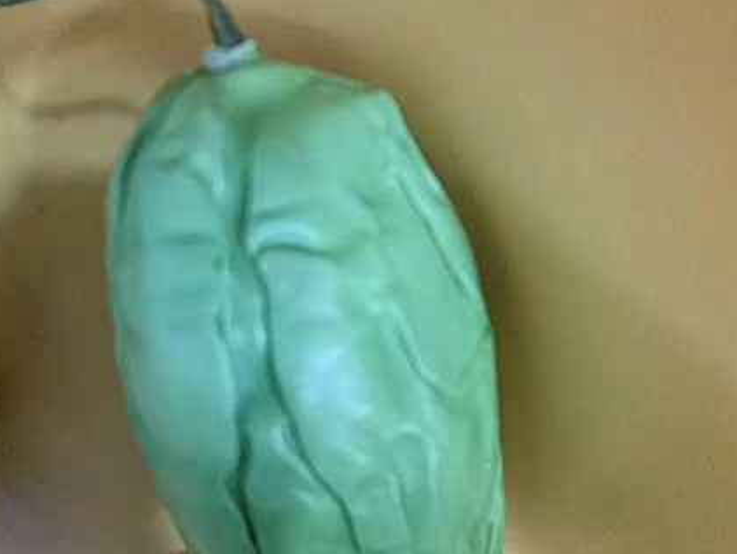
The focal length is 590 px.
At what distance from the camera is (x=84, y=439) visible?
8.9 cm

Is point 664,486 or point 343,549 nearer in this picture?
point 343,549

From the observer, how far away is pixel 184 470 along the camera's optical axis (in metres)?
0.061

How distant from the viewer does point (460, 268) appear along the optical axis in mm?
72

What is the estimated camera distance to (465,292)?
0.072 metres

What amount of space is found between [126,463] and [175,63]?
6.6 centimetres

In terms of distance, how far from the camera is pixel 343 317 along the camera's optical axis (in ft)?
0.201

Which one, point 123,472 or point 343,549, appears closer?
point 343,549

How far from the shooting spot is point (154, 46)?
84 mm

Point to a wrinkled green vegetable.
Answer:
(309,415)

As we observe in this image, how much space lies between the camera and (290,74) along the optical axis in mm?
69

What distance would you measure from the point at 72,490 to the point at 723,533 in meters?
0.125

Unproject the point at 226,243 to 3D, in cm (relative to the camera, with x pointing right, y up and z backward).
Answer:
(-1.5, 0.4, -6.0)

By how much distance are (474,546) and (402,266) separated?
0.038 metres

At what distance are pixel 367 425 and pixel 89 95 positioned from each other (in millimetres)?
66

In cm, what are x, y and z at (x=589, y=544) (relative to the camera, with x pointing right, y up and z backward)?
(4.2, -5.1, -9.9)

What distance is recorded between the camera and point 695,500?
0.317 feet
